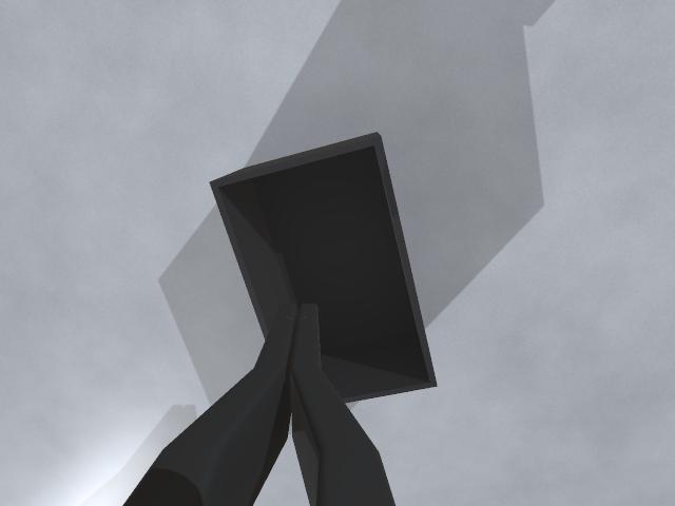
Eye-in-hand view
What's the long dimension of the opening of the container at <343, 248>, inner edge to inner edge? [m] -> 0.085
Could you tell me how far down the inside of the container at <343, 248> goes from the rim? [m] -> 0.038
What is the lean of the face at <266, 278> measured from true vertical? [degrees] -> 0
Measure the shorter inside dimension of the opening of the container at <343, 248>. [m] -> 0.051
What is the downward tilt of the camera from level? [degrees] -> 72
